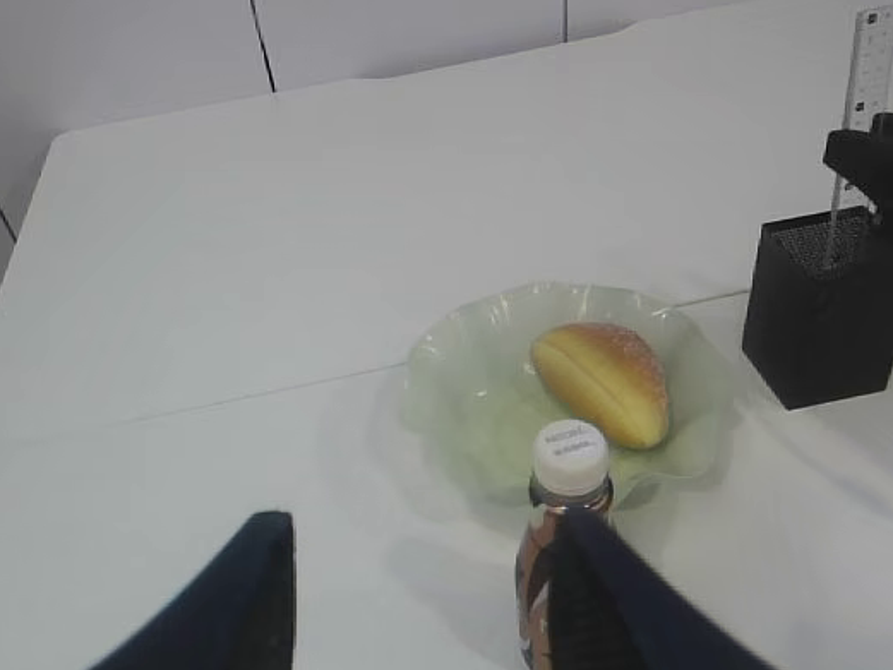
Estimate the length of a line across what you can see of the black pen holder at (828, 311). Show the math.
Real span ≈ 12.9 cm
Edges: (815, 402), (848, 210)
Span in the image = √((848 − 815)² + (402 − 210)²) = 195 px
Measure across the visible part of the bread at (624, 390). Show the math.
Real span ≈ 10.0 cm
Edges: (555, 330), (668, 428)
Span in the image = √((668 − 555)² + (428 − 330)²) = 150 px
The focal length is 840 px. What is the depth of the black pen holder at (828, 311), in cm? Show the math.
Distance from the camera = focal length × real span / span in the image = 840 × 12.9 / 195 = 55.6 cm
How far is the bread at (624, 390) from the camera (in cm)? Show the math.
Distance from the camera = focal length × real span / span in the image = 840 × 10.0 / 150 = 56.0 cm
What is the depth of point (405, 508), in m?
0.553
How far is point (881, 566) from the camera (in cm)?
47.5
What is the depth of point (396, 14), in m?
1.075
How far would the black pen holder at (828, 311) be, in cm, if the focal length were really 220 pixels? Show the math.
Distance from the camera = focal length × real span / span in the image = 220 × 12.9 / 195 = 14.6 cm
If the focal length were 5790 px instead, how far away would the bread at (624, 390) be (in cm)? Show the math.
Distance from the camera = focal length × real span / span in the image = 5790 × 10.0 / 150 = 386.0 cm
